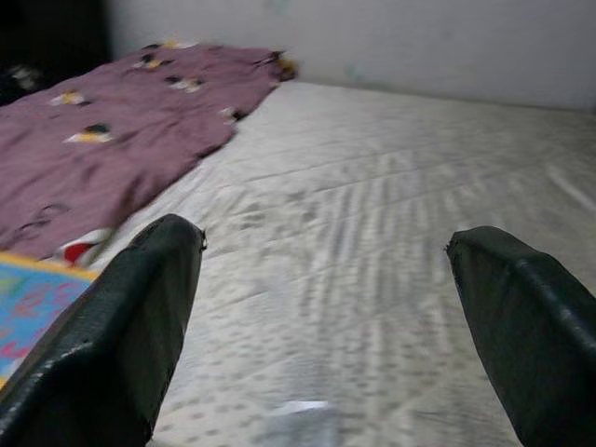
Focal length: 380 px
Along the camera's viewing axis, pixel <64, 271> is 47.0 centimeters out.
Pixel <442, 317> lies at a distance from pixel <64, 271> of about 46.8 centimeters.
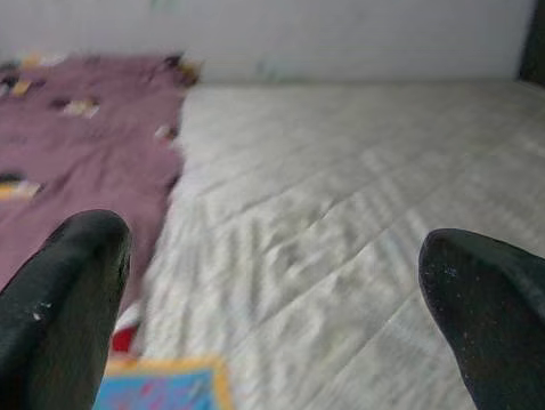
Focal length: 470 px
Along the camera's viewing axis, pixel <417, 407> is 39.7 centimeters out.
Pixel <387, 385> lies at a distance from pixel <417, 407> of about 3.1 centimeters.
